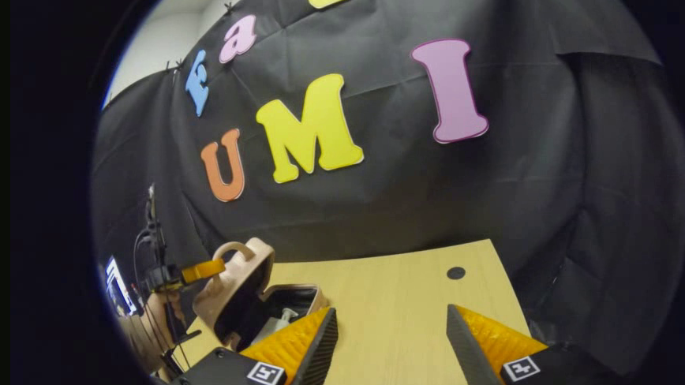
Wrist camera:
Depth-wise, how much farther is the point at [243, 123] than the light wooden table seen at [397, 289]?

Roughly 8.2 inches.

Depth-wise, how much farther is the point at [318, 187] than the point at [355, 42]?

Roughly 7.2 inches.

I'd like the distance from the camera to the point at [548, 158].

Roughly 23.4 inches.

Not the pixel distance, the real one: how far is the point at [460, 289] from the light wooden table seen at [397, 289]?

Roughly 6.9 inches.

Tell me how far it is between the point at [486, 163] and the point at [548, 158].

Roughly 8.2 inches.

